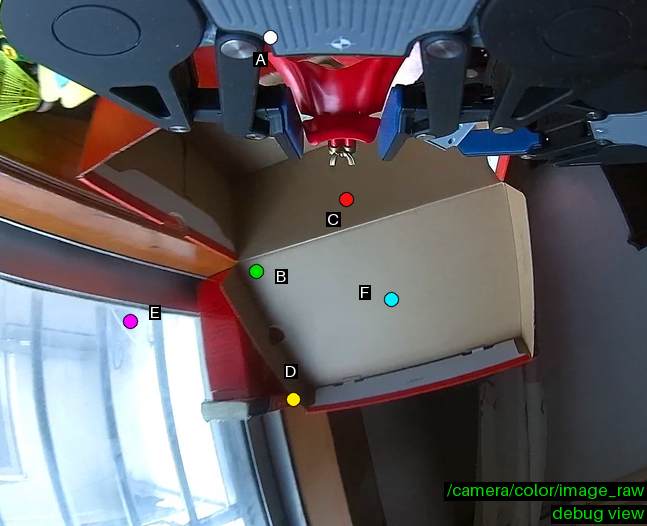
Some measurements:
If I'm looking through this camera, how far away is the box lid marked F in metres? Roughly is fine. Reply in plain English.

By my estimate, the box lid marked F is 0.42 meters from the camera.

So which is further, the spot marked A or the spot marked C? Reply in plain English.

Of the spot marked A and the spot marked C, the more remote from the camera is the spot marked C.

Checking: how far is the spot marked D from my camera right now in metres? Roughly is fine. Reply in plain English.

Seen from the camera, the spot marked D lies at a depth of 0.49 meters.

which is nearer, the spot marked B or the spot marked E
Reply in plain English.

Of the two, the spot marked B and the spot marked E, the one nearest the camera is the spot marked B.

